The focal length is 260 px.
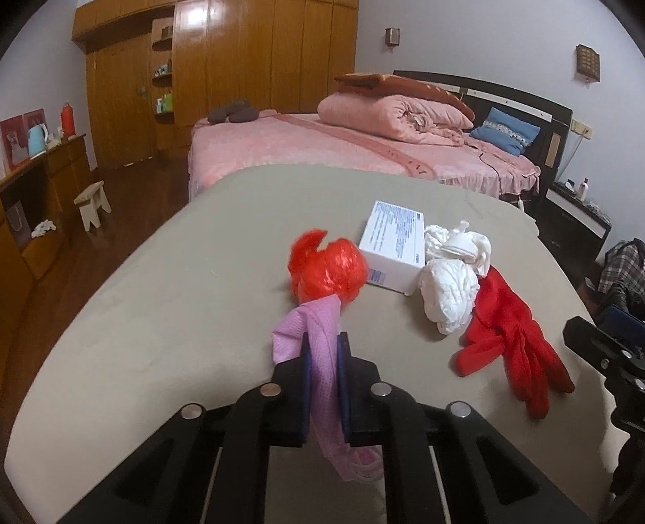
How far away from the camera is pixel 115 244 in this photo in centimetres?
117.9

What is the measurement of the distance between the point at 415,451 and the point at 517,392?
0.481ft

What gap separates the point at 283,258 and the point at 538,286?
29.1 cm

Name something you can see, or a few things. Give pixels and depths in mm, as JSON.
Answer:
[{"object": "beige table", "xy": [177, 260], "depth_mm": 228}, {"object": "pink mask", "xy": [320, 345], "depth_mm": 106}]

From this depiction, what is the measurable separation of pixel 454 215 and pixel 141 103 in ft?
12.034

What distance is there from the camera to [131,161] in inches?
100.70

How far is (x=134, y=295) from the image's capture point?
0.186 m

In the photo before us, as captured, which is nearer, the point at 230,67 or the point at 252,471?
the point at 252,471

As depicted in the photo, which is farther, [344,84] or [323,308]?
[344,84]

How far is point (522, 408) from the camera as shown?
11.6cm

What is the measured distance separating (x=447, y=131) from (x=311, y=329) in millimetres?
1438

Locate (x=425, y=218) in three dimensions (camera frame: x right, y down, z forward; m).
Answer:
(0.135, -0.058, 0.317)

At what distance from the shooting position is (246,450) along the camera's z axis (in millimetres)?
48

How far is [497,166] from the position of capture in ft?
3.428

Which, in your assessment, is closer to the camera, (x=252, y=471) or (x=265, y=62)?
(x=252, y=471)

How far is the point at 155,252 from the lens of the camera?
23.6 centimetres

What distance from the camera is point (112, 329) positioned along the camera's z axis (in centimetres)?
15.4

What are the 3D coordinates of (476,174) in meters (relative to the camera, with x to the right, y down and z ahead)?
(0.645, -0.376, 0.899)
